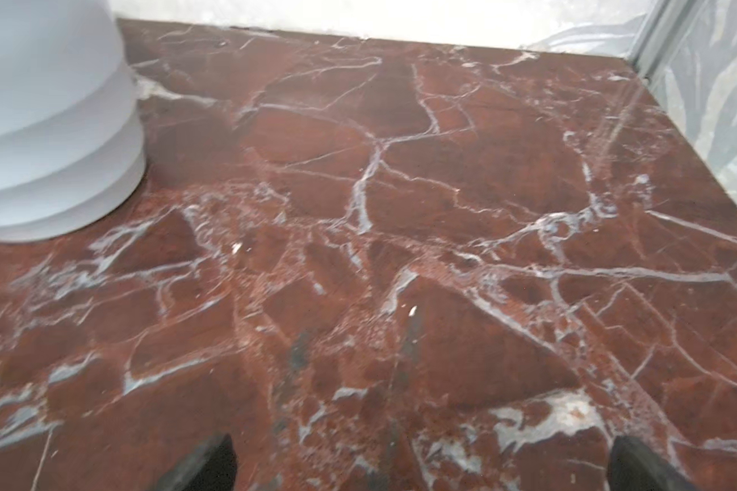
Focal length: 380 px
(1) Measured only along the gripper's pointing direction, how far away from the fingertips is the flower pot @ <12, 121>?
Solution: 90 millimeters
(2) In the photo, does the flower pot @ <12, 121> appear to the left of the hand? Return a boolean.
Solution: true
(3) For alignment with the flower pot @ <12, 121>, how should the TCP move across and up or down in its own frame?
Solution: 153 millimeters left / 58 millimeters up
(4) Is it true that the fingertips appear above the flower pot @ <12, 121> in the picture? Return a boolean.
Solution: false
